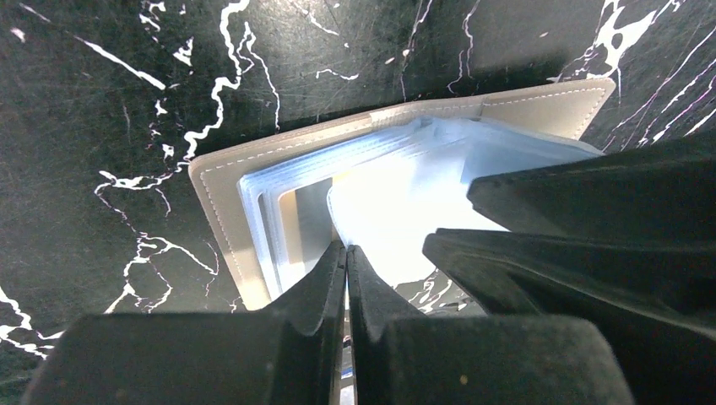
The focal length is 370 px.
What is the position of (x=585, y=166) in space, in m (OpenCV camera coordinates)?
(0.071, -0.012, 0.110)

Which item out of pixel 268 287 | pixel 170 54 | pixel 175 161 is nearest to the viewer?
pixel 170 54

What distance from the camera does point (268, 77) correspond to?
9.7cm

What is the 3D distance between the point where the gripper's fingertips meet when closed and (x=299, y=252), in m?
0.02

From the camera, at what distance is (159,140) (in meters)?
0.10

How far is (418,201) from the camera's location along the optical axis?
0.15 metres

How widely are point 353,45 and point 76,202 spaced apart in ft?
0.30

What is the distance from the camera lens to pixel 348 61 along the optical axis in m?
0.10

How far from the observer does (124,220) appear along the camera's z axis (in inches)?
4.52

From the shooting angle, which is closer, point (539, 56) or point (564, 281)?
point (564, 281)

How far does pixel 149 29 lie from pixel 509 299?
0.12m

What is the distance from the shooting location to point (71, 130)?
0.09 meters

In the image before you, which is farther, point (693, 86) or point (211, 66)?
point (693, 86)

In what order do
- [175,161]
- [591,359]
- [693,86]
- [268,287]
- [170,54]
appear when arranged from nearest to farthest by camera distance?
[591,359] → [170,54] → [175,161] → [268,287] → [693,86]

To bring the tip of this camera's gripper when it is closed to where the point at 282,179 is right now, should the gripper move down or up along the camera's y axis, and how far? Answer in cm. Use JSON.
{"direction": "up", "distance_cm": 2.6}

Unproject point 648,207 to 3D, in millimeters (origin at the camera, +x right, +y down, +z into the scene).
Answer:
(83, 0, 101)

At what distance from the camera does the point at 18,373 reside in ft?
0.51

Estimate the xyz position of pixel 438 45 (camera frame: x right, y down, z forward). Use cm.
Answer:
(2.7, -4.9, 11.1)

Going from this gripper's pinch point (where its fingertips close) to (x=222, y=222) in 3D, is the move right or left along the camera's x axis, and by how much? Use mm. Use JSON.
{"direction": "left", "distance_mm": 44}

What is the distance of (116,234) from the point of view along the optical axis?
0.386 ft

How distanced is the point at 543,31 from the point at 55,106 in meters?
0.14

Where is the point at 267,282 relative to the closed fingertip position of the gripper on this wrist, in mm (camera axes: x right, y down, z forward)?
(-35, 16, 12)

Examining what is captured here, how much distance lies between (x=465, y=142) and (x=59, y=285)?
15.1 centimetres

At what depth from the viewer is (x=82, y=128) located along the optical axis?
0.290 ft

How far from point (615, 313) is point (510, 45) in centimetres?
9.0

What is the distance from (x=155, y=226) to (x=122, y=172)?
26mm
